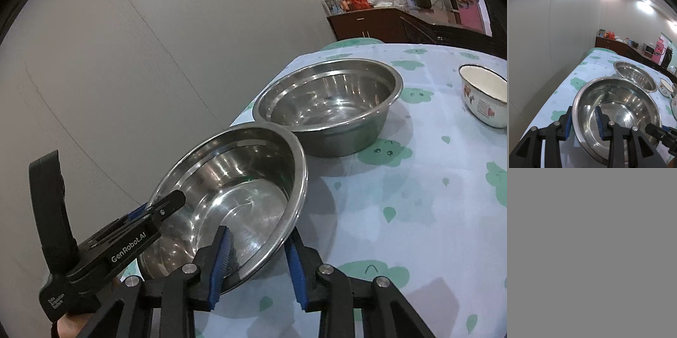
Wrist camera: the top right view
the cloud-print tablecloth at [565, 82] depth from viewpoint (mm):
234
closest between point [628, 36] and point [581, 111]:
point [581, 111]
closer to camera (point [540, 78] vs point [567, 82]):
point [567, 82]
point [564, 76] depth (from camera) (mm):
795
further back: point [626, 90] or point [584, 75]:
point [584, 75]
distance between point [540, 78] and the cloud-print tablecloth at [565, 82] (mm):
325
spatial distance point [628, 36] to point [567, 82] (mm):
3078
